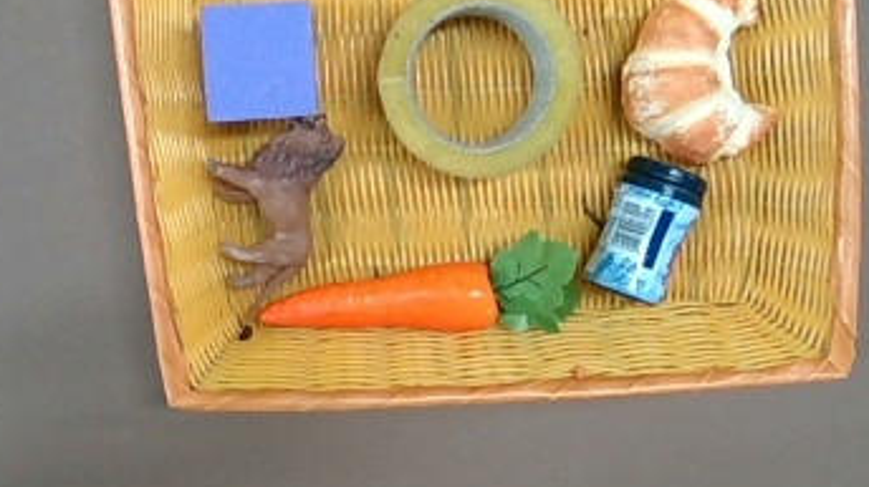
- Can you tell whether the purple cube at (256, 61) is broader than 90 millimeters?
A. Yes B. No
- B.
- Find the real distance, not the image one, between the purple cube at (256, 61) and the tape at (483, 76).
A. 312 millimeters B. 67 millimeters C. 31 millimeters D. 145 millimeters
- D.
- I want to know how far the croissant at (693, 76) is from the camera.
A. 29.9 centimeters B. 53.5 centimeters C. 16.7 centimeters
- B.
